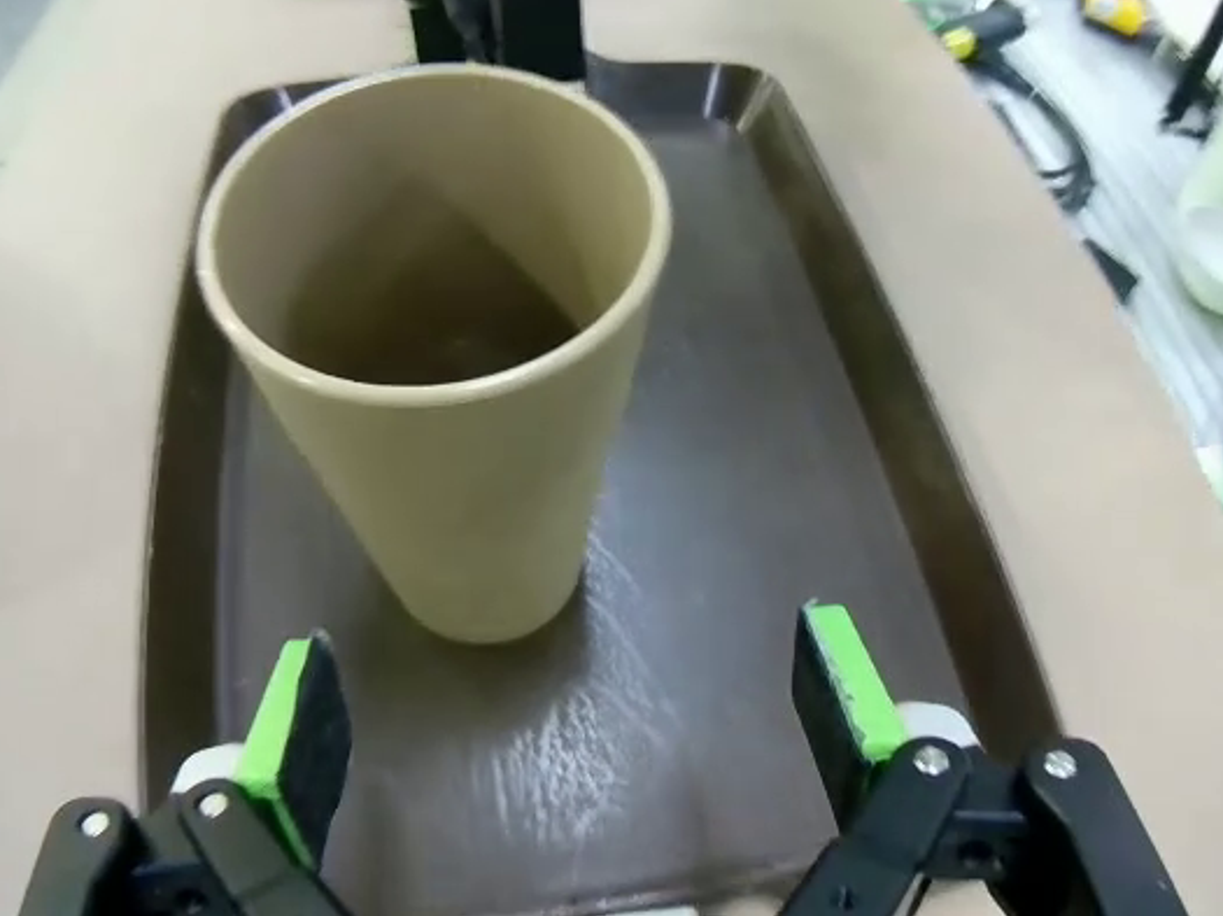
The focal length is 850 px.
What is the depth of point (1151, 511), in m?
0.326
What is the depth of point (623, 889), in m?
0.223
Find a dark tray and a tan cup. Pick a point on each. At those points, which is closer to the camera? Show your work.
Dark tray: at (613, 758), depth ~ 24.7 cm
Tan cup: at (432, 250), depth ~ 21.1 cm
Compare the depths: 21.1 < 24.7
Closer: tan cup
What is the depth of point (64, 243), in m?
0.352
